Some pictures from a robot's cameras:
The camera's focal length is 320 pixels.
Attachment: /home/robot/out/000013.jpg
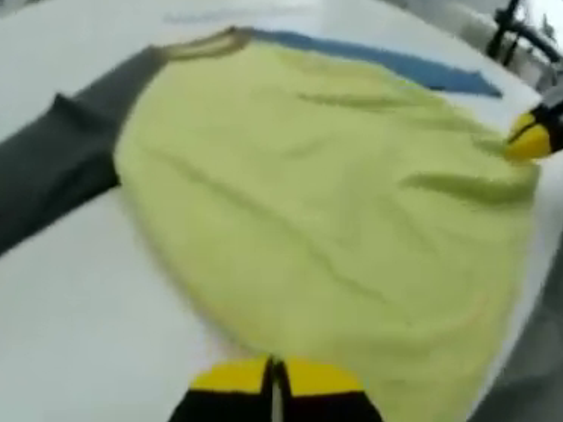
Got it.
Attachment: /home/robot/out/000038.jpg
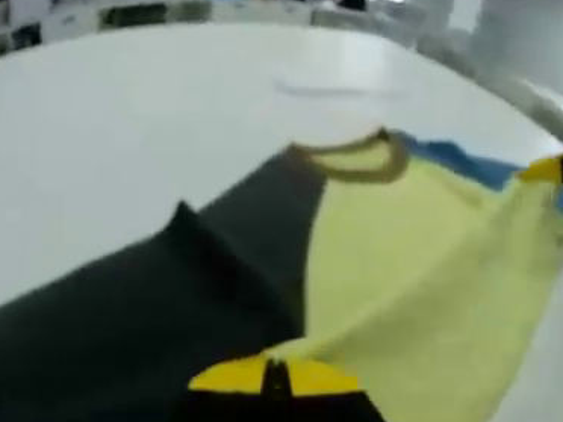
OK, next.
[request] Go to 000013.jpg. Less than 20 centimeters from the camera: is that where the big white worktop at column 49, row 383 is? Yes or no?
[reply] Yes.
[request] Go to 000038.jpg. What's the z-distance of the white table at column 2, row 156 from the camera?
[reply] 22.9 centimeters.
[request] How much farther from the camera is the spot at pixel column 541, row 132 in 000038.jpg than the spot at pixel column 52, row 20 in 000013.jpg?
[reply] 17.1 centimeters.
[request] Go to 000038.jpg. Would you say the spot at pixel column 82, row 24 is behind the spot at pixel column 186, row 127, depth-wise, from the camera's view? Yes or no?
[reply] Yes.
